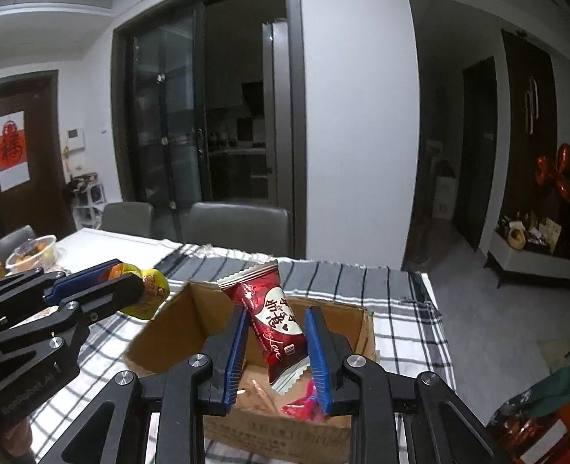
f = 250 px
| the spot at (141, 197)–the spot at (279, 456) distance (meters) | 2.19 |
| the spot at (275, 161) depth value (meters) | 1.60 |
| which nearer the spot at (279, 456) or the spot at (290, 143) | spot at (279, 456) |
